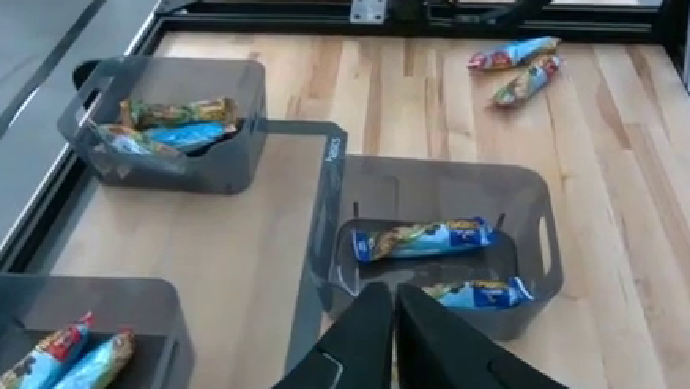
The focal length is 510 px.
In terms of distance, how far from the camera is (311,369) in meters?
0.07

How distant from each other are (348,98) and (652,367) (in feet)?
1.44

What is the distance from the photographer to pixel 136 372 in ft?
1.35

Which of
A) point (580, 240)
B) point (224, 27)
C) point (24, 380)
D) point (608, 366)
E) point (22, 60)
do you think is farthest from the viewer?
point (22, 60)

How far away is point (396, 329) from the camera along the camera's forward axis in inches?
3.50

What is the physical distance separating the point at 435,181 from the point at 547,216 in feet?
0.35

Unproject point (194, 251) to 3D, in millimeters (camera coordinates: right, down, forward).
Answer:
(-149, 56, 501)

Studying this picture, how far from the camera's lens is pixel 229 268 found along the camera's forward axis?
487mm

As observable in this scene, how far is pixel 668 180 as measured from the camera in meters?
0.55

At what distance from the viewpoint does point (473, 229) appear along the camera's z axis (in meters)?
0.47

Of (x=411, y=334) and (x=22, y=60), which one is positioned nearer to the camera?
(x=411, y=334)

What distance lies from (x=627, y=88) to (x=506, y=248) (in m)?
0.32

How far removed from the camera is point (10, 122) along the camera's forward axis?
1978 millimetres

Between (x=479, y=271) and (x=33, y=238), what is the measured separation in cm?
43.9

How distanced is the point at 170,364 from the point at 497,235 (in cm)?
31.1

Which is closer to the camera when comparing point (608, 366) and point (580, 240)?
point (608, 366)

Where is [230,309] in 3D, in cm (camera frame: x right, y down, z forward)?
(-10.3, 10.4, 45.6)

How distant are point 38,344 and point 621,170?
0.60 m

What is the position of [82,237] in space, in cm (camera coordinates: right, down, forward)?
(-26.8, 4.4, 51.8)

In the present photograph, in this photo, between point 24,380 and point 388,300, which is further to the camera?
point 24,380

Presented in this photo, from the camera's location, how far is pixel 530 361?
41.5cm

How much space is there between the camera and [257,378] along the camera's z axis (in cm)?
41.2

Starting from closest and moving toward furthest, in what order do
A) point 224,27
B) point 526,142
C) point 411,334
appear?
point 411,334, point 526,142, point 224,27
